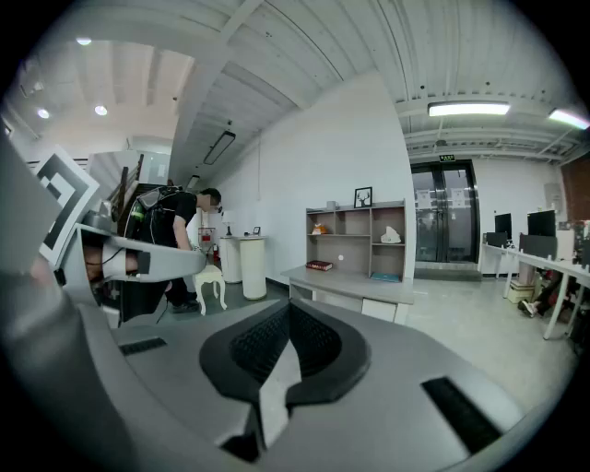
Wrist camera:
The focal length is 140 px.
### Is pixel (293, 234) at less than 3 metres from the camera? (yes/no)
yes

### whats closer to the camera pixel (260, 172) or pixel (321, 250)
pixel (321, 250)

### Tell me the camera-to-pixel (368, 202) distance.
approximately 1.07 metres

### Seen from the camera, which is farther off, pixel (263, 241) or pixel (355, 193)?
pixel (263, 241)

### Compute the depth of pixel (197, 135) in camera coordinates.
approximately 2.01 metres

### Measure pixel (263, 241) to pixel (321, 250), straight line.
approximately 0.70 metres

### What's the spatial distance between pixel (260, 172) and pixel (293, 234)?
approximately 1.23 metres

